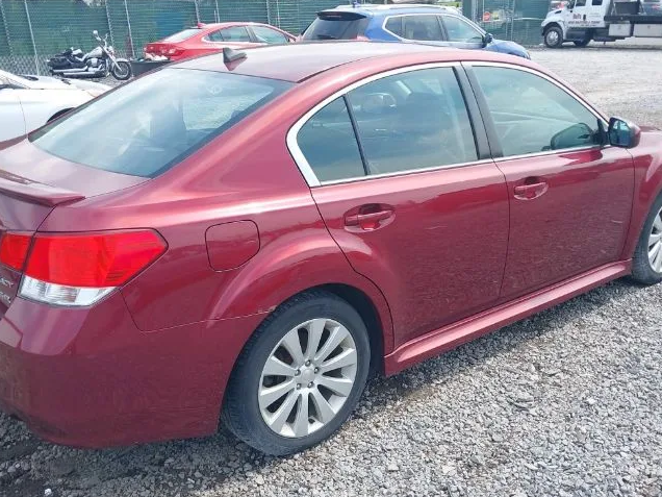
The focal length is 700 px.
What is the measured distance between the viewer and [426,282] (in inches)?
125

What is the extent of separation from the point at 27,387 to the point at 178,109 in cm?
133

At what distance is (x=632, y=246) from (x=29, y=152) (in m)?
3.44

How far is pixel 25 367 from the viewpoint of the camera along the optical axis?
7.55 ft

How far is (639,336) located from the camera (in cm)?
397

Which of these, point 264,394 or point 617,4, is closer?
point 264,394

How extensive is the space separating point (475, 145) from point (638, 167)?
1.35 meters

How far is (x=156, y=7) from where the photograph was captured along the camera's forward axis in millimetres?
21257

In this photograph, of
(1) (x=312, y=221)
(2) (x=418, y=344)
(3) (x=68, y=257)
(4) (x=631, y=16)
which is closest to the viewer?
(3) (x=68, y=257)

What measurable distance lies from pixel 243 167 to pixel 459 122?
4.12 feet

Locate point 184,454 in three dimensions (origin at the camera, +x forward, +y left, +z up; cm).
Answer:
(293, 62, -87)

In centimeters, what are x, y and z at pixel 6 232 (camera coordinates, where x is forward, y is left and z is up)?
(240, 113, 5)

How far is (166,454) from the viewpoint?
9.60ft

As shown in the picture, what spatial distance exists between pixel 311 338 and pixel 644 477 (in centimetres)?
145

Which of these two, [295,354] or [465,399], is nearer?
[295,354]

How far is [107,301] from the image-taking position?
7.47 feet

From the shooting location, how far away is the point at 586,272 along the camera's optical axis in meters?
4.08

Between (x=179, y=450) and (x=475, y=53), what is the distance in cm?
239

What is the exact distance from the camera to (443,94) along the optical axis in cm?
337

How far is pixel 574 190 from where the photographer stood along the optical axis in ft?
12.2

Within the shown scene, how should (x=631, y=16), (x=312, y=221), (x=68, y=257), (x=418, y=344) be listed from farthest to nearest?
1. (x=631, y=16)
2. (x=418, y=344)
3. (x=312, y=221)
4. (x=68, y=257)

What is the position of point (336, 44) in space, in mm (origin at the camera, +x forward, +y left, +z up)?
(3640, -29, 1061)

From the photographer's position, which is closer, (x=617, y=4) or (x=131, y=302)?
(x=131, y=302)
